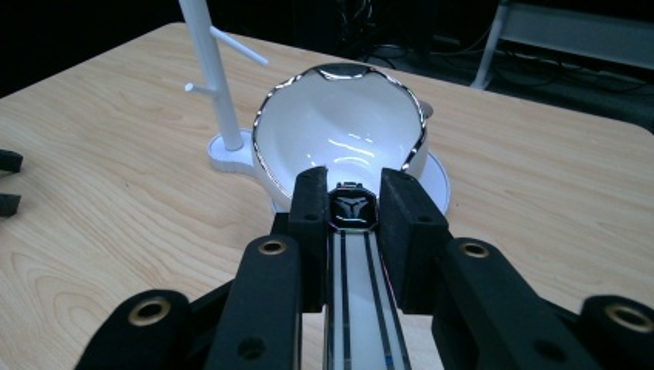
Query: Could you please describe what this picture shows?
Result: A black two-fingered gripper holds a pale, dark-striped item with a black emblem in front of a white bowl with a shiny silver rim, beside a white pole with pegs on a light wooden table.
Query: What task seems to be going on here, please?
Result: The gripper seems to be moving a striped item to or from the bowl.
Query: Estimate the camera's range to pixel (477,258). Give it in centimetres. Answer in JSON.
Result: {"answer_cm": 6.8}
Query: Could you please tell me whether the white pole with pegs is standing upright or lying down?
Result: It is standing upright.
Query: From where this photo was taken, how far away is the point at pixel (353,210) in centimetres? Answer in JSON.
Result: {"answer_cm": 11.3}
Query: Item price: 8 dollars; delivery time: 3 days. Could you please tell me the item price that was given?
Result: 8 dollars
Query: Is pixel (43,191) nearer to the camera than the upright peg pole at pixel (210,68), or the other way round? Answer in JSON.
Result: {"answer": "upright peg pole at pixel (210,68)"}
Query: camera to the white bowl at pixel (340,131) distance pls
Give it in centimetres. Answer in JSON.
Result: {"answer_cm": 31.6}
